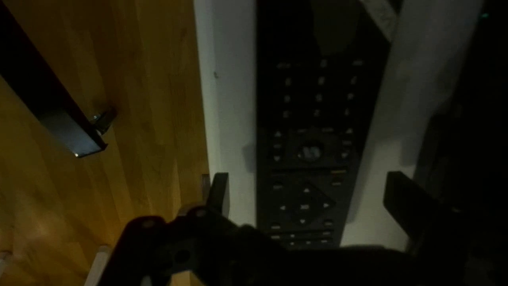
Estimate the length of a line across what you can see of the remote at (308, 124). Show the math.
Real size ≈ 5.9 cm
Endpoints: (255, 124), (370, 124)
Apparent size = 370 - 255 = 115 px
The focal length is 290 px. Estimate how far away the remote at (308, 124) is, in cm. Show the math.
Depth = focal length · real size / apparent size = 290 · 5.9 / 115 = 14.9 cm
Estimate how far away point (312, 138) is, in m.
0.153
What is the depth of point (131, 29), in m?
0.690
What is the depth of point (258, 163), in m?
0.162
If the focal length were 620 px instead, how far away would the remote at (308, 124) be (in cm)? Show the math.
Depth = focal length · real size / apparent size = 620 · 5.9 / 115 = 31.8 cm
